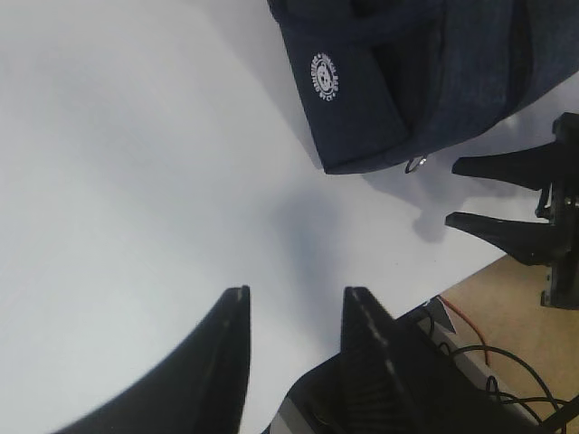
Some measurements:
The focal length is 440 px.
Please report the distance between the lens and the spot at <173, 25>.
Its depth is about 35.0 cm.

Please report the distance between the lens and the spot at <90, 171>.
Its depth is about 33.5 cm.

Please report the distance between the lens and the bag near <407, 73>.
Its depth is about 25.3 cm.

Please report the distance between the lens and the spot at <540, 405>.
Its depth is about 67.8 cm.

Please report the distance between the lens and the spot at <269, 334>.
Its depth is about 36.5 cm.

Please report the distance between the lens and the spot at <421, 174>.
Its depth is about 40.5 cm.

